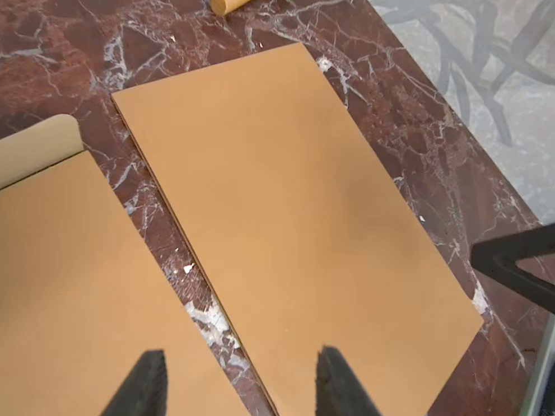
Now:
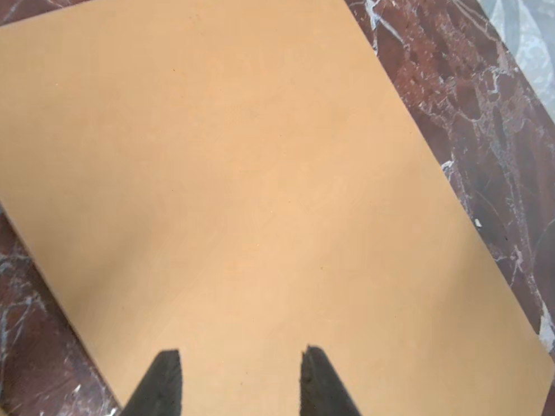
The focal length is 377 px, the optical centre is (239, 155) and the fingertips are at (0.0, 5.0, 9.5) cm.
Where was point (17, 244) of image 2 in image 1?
[151, 180]
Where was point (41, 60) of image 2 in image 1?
[162, 100]
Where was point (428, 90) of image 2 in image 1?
[385, 132]
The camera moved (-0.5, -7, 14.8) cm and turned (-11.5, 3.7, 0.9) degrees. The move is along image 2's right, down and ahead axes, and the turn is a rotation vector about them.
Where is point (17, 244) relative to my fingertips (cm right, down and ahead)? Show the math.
In image 1: (151, 180)
Lens distortion: small
With the camera's turn undone = (151, 180) rotated by (11.5, -3.7, -0.9) degrees = (124, 105)
Parallax in y = 105 - 244 = -139 px
Pixels from centre = 105 - 155 = -50 px
Depth = (focal length · move down - pixels from centre · move ahead) / parallax = (377 · (-7) - (-50) · 14.8) / (-139) = (-2639 - (-740)) / (-139) = -1899 / (-139) = 13.7 cm
Right of the camera ≈ -8.1 cm
Down from the camera ≈ 3.0 cm
From the fingertips = (right, down, depth) - fingertips = (-8.1, 3.0, 13.7) - (0.0, 5.0, 9.5) = (-8.1, -2.0, 4.2) cm
Would closing now pinch that exact spot? no
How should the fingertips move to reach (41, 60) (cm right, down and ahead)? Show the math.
In image 1: (162, 100)
Lens distortion: small
With the camera's turn undone = (162, 100) rotated by (11.5, -3.7, -0.9) degrees = (130, 19)
Parallax in x = 130 - 41 = 89 px
Pixels from centre = 130 - 239 = -109 px
Depth = (focal length · move right - pixels from centre · move ahead) / parallax = (377 · (-0.5) - (-109) · 14.8) / 89 = (-188.5 - (-1613.2)) / 89 = 1424.7 / 89 = 16.0 cm
Right of the camera ≈ -8.4 cm
Down from the camera ≈ -3.8 cm
From the fingertips = (right, down, depth) - fingertips = (-8.4, -3.8, 16.0) - (0.0, 5.0, 9.5) = (-8.4, -8.8, 6.5) cm
Would closing now pinch that exact spot? no
